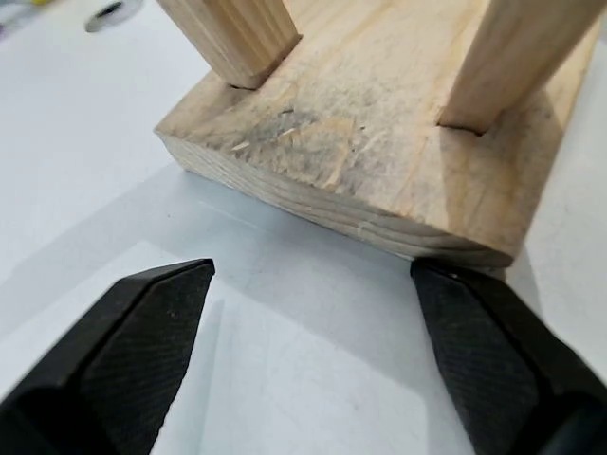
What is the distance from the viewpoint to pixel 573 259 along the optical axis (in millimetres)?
93

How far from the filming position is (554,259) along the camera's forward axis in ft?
0.310

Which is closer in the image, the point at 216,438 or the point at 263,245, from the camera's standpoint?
the point at 216,438

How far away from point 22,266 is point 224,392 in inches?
5.05

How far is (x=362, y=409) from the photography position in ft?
0.280

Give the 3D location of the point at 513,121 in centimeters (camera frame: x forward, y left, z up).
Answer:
(8.3, -5.9, 3.6)

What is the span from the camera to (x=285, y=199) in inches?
4.49

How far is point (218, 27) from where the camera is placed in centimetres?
10.4

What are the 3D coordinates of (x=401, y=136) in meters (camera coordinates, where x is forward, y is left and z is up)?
(0.087, -0.028, 0.034)

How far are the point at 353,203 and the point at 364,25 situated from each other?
82 millimetres

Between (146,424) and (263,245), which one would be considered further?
(263,245)

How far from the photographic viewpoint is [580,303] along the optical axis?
8.7 cm

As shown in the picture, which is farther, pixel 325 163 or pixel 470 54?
pixel 325 163

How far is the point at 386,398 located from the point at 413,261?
0.045m

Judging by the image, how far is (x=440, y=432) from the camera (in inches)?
3.10

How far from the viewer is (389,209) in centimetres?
7.8

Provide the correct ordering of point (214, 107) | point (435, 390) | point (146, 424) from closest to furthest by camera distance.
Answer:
1. point (146, 424)
2. point (435, 390)
3. point (214, 107)

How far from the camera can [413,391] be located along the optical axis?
85mm

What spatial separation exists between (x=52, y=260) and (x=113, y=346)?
0.123m

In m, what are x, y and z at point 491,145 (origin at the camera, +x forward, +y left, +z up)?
(0.081, -0.051, 0.029)

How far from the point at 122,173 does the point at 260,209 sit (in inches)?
3.48

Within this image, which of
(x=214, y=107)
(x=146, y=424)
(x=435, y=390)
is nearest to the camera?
(x=146, y=424)
